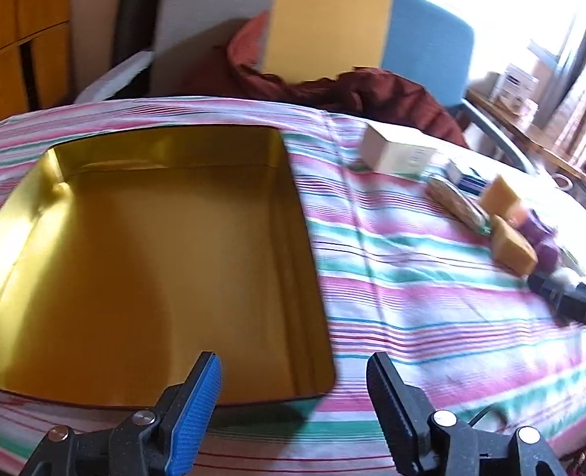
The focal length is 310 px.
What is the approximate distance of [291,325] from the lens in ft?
0.699

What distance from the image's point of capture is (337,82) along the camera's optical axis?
2.269 ft

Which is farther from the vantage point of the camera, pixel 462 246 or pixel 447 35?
pixel 447 35

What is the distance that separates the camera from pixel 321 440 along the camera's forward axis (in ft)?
0.508

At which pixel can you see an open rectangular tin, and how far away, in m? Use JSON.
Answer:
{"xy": [140, 266], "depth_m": 0.228}

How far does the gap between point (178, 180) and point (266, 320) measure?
18.6 cm

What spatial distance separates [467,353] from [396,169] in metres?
0.254

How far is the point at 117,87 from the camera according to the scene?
24.85 inches

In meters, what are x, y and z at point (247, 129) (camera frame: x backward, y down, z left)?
(-0.311, -0.116, 0.048)

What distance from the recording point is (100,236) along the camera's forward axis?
0.795 ft

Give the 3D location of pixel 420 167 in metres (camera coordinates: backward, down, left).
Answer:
(-0.405, -0.104, -0.180)

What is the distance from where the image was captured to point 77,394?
0.484ft

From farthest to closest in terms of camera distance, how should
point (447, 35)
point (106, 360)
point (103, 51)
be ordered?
1. point (103, 51)
2. point (447, 35)
3. point (106, 360)

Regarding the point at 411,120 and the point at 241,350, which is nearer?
the point at 241,350

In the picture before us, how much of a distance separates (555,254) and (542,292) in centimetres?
6.9

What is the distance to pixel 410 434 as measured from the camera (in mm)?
65

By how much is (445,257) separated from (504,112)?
125.7 centimetres

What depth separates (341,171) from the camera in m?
0.370
